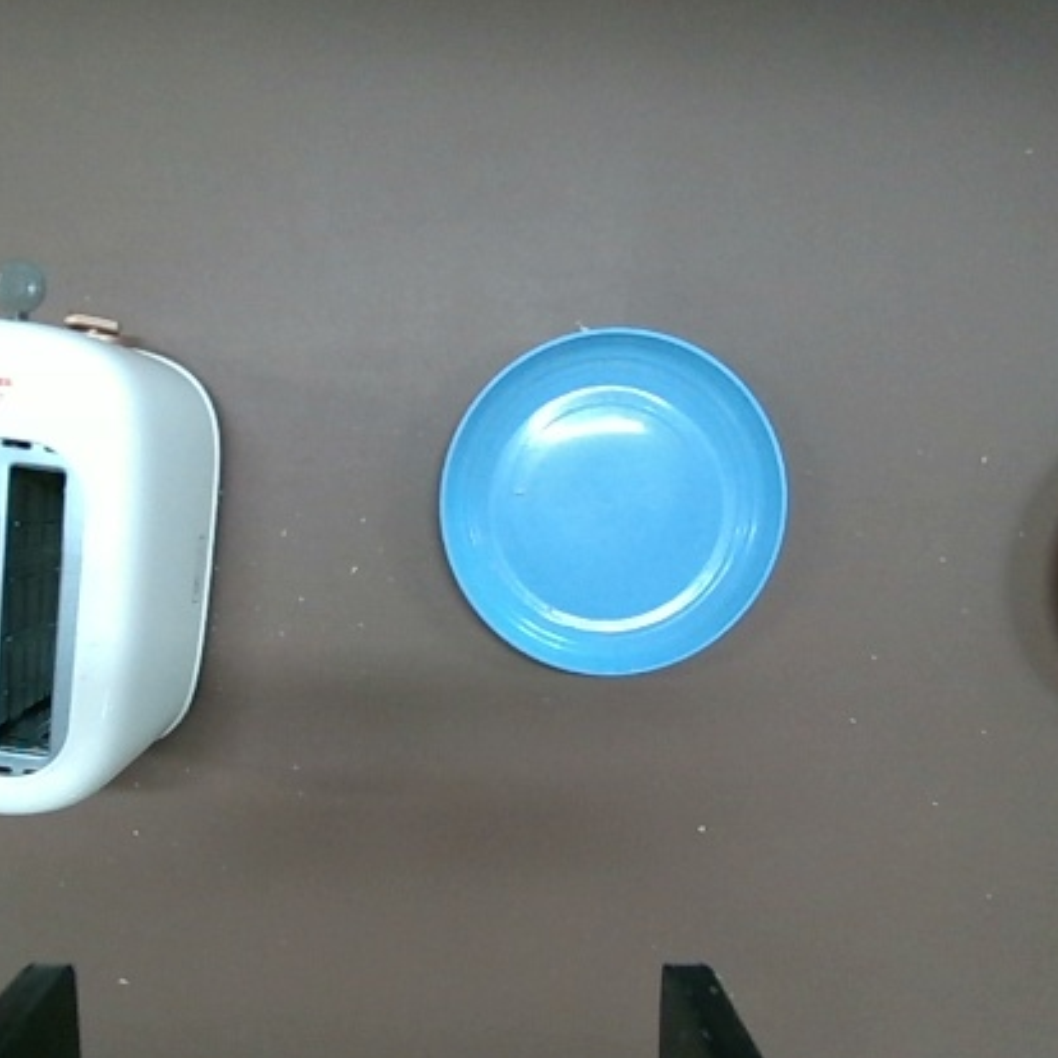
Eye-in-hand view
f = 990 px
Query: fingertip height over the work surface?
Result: 439 millimetres
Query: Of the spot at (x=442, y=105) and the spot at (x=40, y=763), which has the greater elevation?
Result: the spot at (x=40, y=763)
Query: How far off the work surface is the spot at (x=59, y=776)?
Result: 163 millimetres
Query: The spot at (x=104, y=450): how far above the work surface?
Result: 159 millimetres
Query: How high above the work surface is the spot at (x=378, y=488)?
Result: 0 millimetres
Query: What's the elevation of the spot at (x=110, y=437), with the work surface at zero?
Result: 159 millimetres
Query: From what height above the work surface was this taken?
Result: 593 millimetres
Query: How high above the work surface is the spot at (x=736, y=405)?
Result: 22 millimetres
